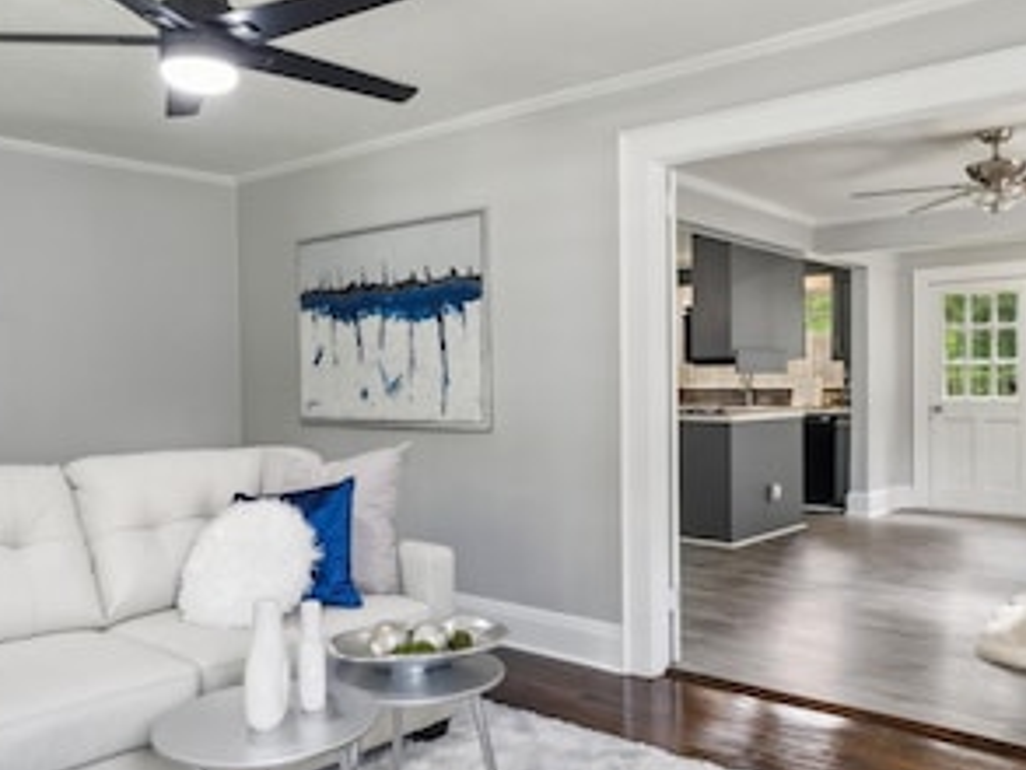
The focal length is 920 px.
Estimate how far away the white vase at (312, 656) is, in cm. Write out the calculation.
Edge pixels: (312, 598), (311, 715)
Actual size ≈ 25.6 cm
Size in the image = √((312 − 311)² + (715 − 598)²) = 117 px
Distance from the camera = focal length × actual size ÷ size in the image = 920 × 25.6 ÷ 117 = 201.3 cm
